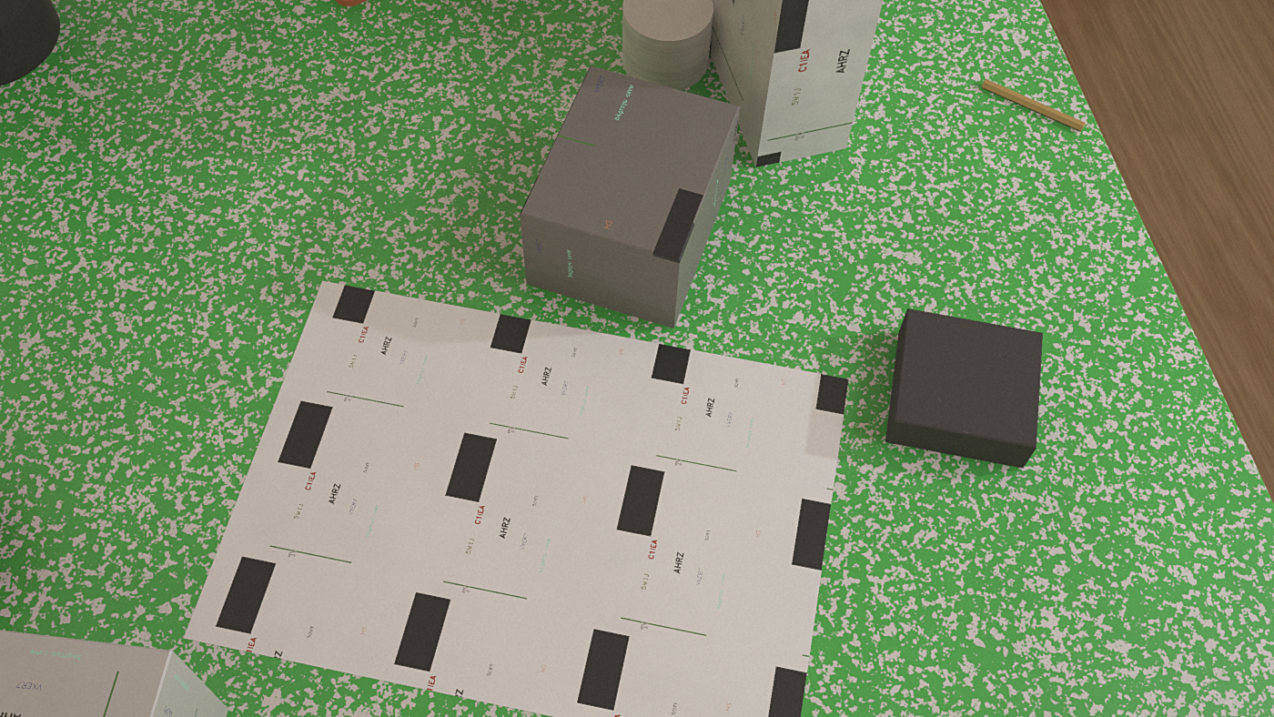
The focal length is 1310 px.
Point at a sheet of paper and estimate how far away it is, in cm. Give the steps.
Pixel: (532, 515)
Edge pixels: (251, 463), (821, 570)
Apparent size = √((821 − 251)² + (570 − 463)²) = 580 px
Physical size ≈ 29.7 cm
Distance = focal length × physical size ÷ apparent size = 1310 × 29.7 ÷ 580 = 67.1 cm
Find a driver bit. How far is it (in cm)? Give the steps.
Pixel: (1033, 105)
Edge pixels: (983, 83), (1082, 127)
Apparent size = √((1082 − 983)² + (127 − 83)²) = 108 px
Physical size ≈ 6.5 cm
Distance = focal length × physical size ÷ apparent size = 1310 × 6.5 ÷ 108 = 78.8 cm
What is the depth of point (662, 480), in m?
0.676
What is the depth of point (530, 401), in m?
0.697
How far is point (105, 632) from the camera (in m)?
0.630
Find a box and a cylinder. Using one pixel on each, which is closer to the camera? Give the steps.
Box: at (965, 388), depth ≈ 67.7 cm
Cylinder: at (667, 40), depth ≈ 76.7 cm
Compare the depths: 67.7 < 76.7
Closer to the camera: box
